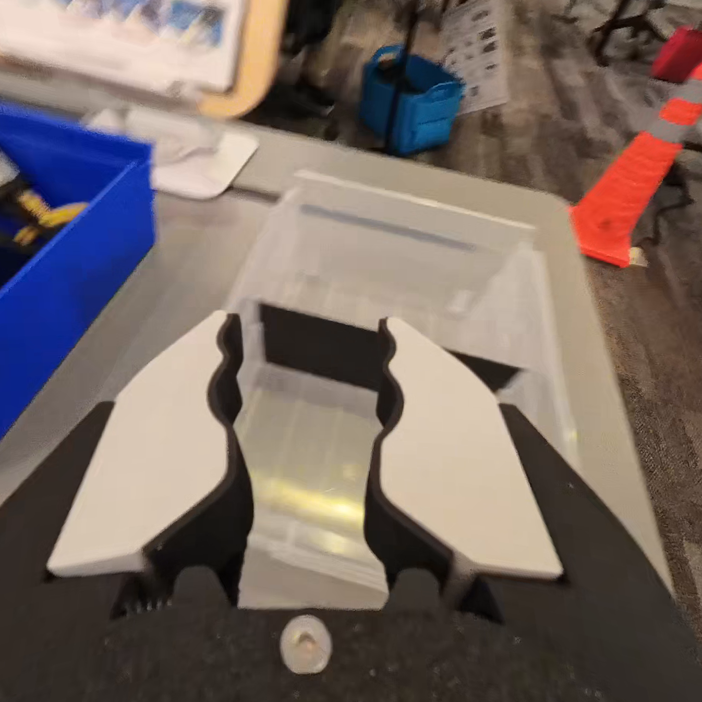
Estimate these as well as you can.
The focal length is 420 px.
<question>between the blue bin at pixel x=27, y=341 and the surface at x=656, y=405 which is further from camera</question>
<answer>the surface at x=656, y=405</answer>
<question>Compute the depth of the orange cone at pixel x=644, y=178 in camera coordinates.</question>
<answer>roughly 161 centimeters</answer>
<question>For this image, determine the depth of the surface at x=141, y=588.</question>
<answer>roughly 6 centimeters</answer>
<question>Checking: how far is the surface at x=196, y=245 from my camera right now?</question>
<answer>roughly 44 centimeters</answer>
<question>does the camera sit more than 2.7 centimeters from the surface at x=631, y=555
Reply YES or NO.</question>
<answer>YES</answer>
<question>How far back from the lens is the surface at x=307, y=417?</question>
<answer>roughly 34 centimeters</answer>
